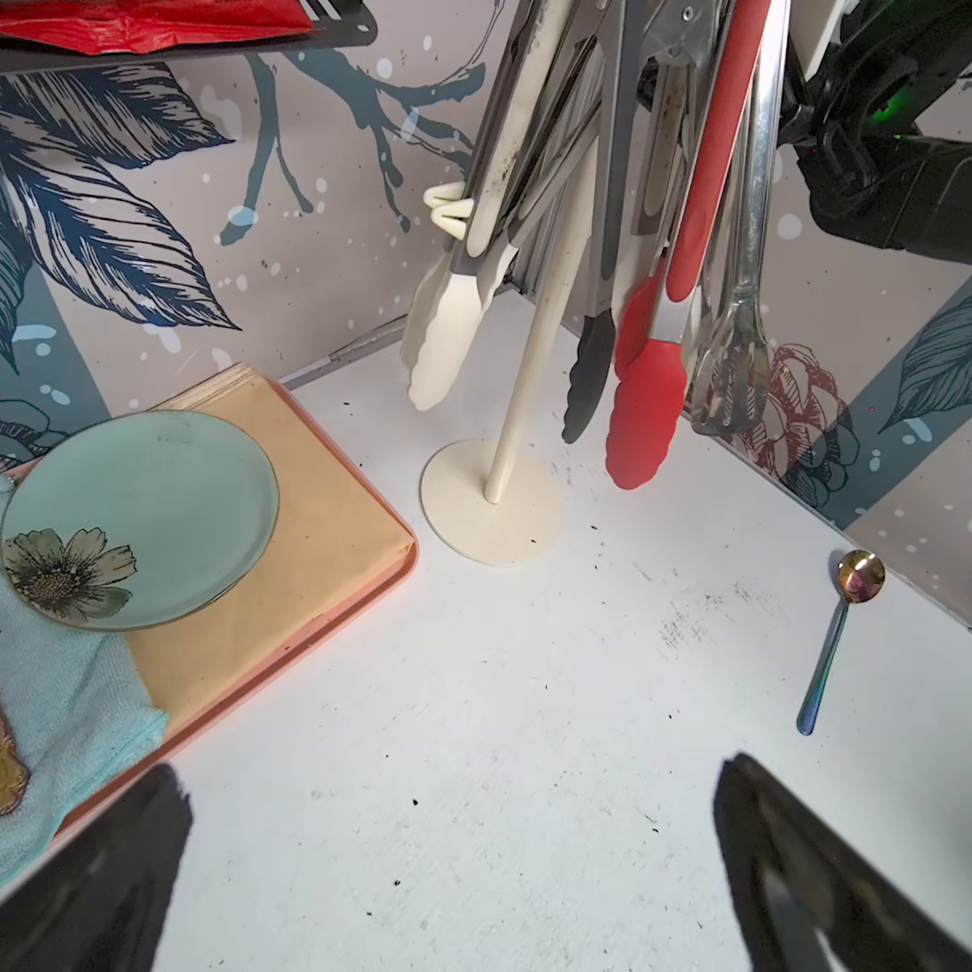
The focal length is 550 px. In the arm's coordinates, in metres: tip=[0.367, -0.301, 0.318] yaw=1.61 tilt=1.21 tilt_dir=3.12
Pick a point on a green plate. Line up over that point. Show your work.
Green plate: at (141, 514)
Where the gripper would land: (360, 939)
Error right in the image ≈ -0.203 m
Error up in the image ≈ 0.250 m
Image right, in the arm's axes = (cos(yaw), sin(yaw)) = (cos(1.61), sin(1.61)) = (-0.039, 0.999)
Image up, in the arm's axes = (-sin(yaw), cos(yaw)) = (-0.999, -0.039)
Move = error right × image right + error up × image up = -0.203 × (-0.039, 0.999) + 0.250 × (-0.999, -0.039) = (-0.242, -0.213) m
Target = tip + move = (0.367, -0.301) + (-0.242, -0.213) = (0.125, -0.514) m
Length of the move = √((-0.242)² + (-0.213)²) = 0.322 m
Lined up already (within 0.02 m)? 0.322 ≥ 0.02, so no
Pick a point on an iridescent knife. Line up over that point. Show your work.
Iridescent knife: at (1, 791)
Where the gripper would land: (360, 939)
Error right in the image ≈ -0.217 m
Error up in the image ≈ 0.061 m
Image right, in the arm's axes = (cos(yaw), sin(yaw)) = (cos(1.61), sin(1.61)) = (-0.039, 0.999)
Image up, in the arm's axes = (-sin(yaw), cos(yaw)) = (-0.999, -0.039)
Move = error right × image right + error up × image up = -0.217 × (-0.039, 0.999) + 0.061 × (-0.999, -0.039) = (-0.052, -0.219) m
Target = tip + move = (0.367, -0.301) + (-0.052, -0.219) = (0.315, -0.520) m
Length of the move = √((-0.052)² + (-0.219)²) = 0.225 m
Lined up already (within 0.02 m)? 0.225 ≥ 0.02, so no
